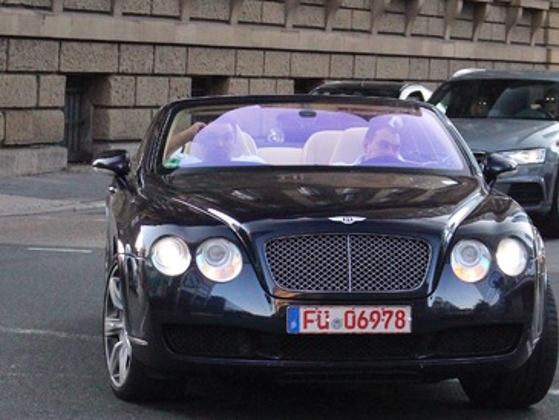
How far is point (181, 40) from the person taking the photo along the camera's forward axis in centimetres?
2870

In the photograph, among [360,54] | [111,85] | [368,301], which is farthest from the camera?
[360,54]

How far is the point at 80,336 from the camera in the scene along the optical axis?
10547 mm

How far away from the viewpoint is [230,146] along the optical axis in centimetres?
926

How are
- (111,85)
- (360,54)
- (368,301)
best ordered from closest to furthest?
(368,301) < (111,85) < (360,54)

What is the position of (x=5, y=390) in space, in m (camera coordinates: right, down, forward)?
(-1.18, 0.77, 8.65)

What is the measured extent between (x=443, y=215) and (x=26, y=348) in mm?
2776

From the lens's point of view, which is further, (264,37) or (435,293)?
(264,37)

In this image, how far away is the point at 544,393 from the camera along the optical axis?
27.5 feet

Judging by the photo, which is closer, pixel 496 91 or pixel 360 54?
pixel 496 91

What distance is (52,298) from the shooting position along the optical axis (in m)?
12.4

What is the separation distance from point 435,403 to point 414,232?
102cm

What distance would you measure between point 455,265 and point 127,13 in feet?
65.9

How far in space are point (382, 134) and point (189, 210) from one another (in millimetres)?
1523

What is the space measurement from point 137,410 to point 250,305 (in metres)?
0.82

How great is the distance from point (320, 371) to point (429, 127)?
2195 millimetres

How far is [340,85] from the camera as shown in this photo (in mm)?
23201

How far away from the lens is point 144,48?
28.0m

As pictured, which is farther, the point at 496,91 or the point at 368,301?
the point at 496,91

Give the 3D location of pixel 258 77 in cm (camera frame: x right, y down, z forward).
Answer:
(-33, -204, 3085)

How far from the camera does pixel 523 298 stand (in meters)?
8.01

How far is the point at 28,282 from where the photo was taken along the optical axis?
43.7 feet

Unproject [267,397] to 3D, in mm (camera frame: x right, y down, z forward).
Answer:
(-53, 809, 8651)
